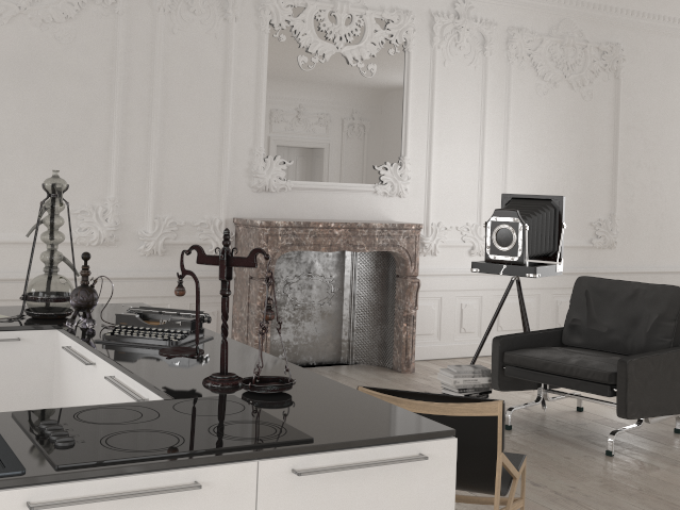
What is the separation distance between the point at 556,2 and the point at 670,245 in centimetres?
293

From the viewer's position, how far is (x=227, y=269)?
2992mm

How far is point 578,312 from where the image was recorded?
6604 mm

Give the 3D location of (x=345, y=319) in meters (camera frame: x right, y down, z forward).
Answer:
(0.05, 0.56, 8.25)

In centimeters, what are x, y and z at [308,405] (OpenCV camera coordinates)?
(-9, 43, 274)

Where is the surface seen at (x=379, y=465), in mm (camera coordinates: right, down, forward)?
(97, 516, 2375)

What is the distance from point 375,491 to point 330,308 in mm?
5761

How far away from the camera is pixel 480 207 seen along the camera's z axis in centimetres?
874

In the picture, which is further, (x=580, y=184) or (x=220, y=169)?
(x=580, y=184)

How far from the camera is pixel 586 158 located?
9373 mm

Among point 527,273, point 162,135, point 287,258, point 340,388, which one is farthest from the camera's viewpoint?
point 287,258

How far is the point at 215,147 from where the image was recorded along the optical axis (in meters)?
7.41

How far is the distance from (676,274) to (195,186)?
18.1 feet

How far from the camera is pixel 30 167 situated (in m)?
6.73

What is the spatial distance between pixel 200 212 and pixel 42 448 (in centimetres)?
529

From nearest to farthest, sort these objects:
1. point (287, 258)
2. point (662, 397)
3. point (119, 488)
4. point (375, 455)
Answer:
1. point (119, 488)
2. point (375, 455)
3. point (662, 397)
4. point (287, 258)

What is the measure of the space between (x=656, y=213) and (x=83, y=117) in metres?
6.06

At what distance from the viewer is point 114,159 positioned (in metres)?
7.00

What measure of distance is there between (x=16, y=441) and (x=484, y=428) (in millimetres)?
1802

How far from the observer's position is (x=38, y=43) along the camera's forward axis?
21.9ft

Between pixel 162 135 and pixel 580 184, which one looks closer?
pixel 162 135

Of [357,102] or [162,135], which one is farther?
[357,102]

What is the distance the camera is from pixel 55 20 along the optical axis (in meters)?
6.69
